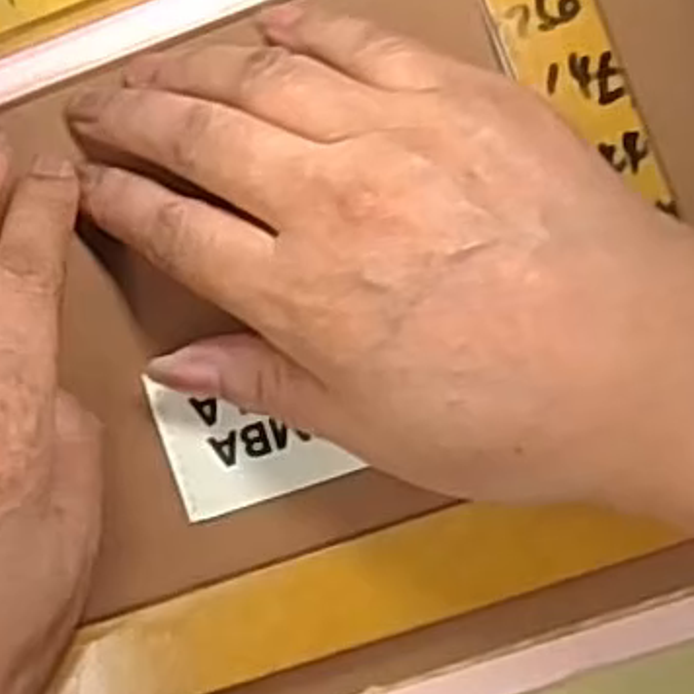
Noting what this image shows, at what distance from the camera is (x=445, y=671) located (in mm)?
294

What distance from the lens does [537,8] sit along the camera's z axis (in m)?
0.295

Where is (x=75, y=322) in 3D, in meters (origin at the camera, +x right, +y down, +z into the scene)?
(-0.071, -0.006, 0.296)

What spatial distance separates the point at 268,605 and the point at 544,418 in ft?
0.300

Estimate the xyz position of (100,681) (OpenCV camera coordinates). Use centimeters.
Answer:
(-6.3, 8.5, 29.0)

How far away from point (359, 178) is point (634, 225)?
58 mm

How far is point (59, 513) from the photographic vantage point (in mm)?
273

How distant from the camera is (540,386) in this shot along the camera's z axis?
0.242 meters

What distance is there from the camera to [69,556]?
0.890ft

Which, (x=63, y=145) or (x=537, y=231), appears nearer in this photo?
(x=537, y=231)

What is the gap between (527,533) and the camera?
0.285 m

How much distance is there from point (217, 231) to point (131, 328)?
50 millimetres

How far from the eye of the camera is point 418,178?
248 mm

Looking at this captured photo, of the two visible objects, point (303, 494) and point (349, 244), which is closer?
point (349, 244)

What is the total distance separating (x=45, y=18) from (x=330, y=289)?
11.7 cm

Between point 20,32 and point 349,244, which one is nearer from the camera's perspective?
point 349,244

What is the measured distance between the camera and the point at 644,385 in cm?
23.4

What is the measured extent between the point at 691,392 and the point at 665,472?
0.055 ft

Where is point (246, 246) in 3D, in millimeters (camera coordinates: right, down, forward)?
(-23, -23, 261)

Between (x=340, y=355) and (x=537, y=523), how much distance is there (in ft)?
0.231

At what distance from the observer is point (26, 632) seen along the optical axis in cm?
25.9
